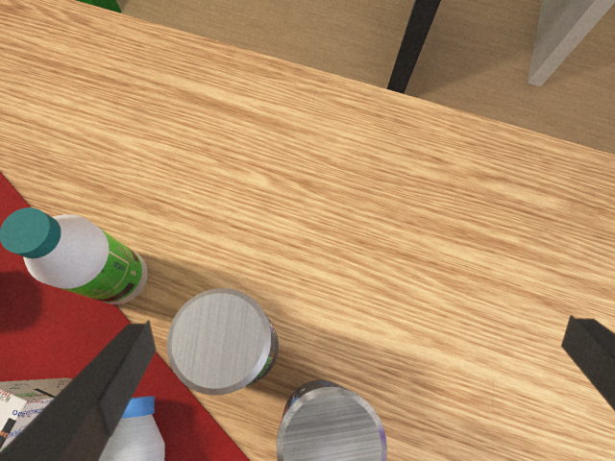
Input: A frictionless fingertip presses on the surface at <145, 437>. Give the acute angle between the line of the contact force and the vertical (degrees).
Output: Roughly 52°
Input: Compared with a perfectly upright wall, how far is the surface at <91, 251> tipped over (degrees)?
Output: Roughly 26°
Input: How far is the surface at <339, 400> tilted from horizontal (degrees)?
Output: Roughly 1°
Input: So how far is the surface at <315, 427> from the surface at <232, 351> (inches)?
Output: Roughly 3 inches
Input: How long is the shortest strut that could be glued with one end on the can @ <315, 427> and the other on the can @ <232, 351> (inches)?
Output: Roughly 1 inch
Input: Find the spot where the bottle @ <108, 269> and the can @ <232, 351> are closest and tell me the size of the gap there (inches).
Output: Roughly 3 inches
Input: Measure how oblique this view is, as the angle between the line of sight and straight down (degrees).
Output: Roughly 18°
